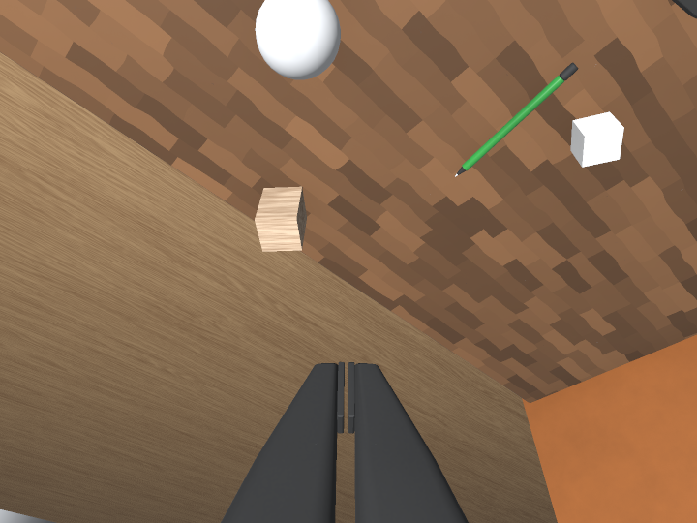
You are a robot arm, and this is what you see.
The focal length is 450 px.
Query: What's the distance to the pen at (519, 117) from the camera position (inches)?
Result: 16.6
Query: The block at (281, 219) is how far from the camera (inches)?
Result: 17.7
Query: Need the camera-distance difference: the point at (193, 371) minus the ball at (298, 37). (Unit: inches)
Result: 68.4
Query: How far is the point at (530, 287) from where the picture was taken (inches)?
Result: 23.1
Query: Give the 3D distance separating the pen at (519, 117) and the ball at (298, 37). (Unit: inches)
Result: 8.7
Query: How far back from the lens is the cube at (596, 139) (inches)?
Result: 16.0
Query: Which of the point at (688, 42) and the point at (405, 230) is the camera farther from?
Result: point at (405, 230)
Query: How far is the cube at (596, 139) located from the block at (281, 219) (inches)?
Result: 12.0
